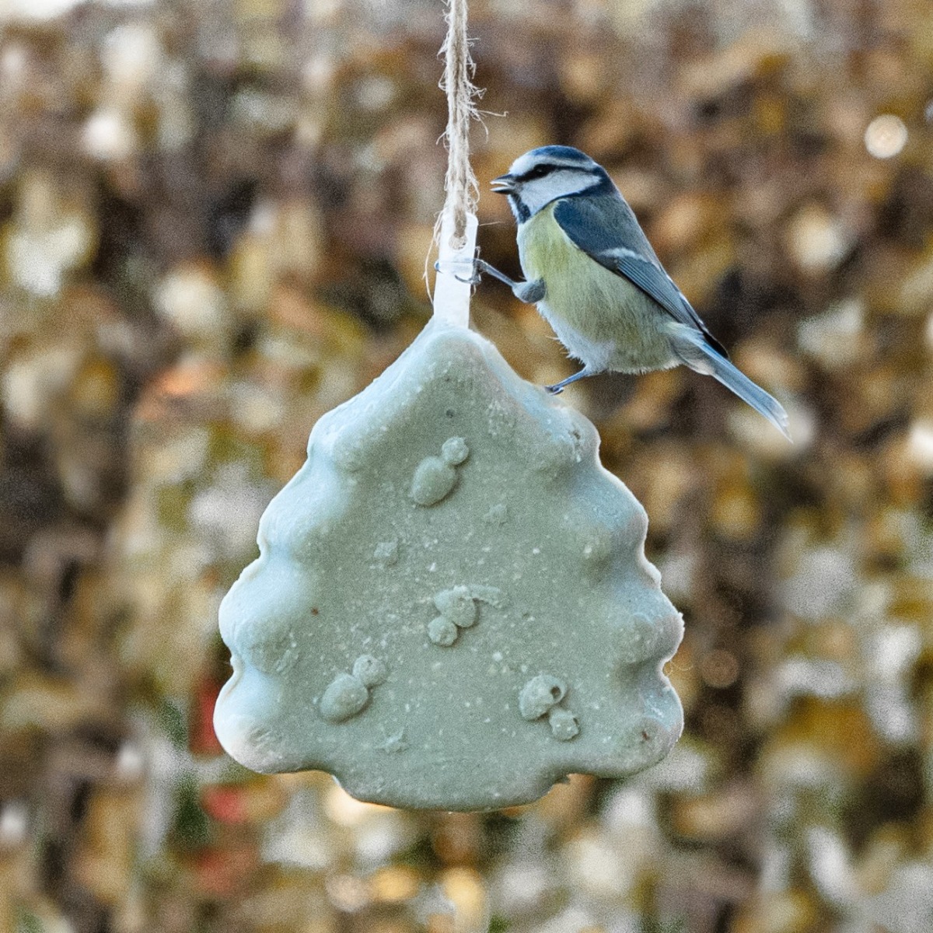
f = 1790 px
How far back from the lens is the christmas tree shaped suet cake @ <449, 598> in centimeters? Digits only. Answer: 46.9
Quick check: width of the christmas tree shaped suet cake @ <449, 598> in centimeters? Digits only. Answer: 12.4
How long does the blue tit bird @ <606, 277> measure from end to end in centimeters? Digits only. Answer: 10.9
From where this photo was taken, how far away is the blue tit bird @ <606, 277> in centimeters? Digits only. Answer: 50.1
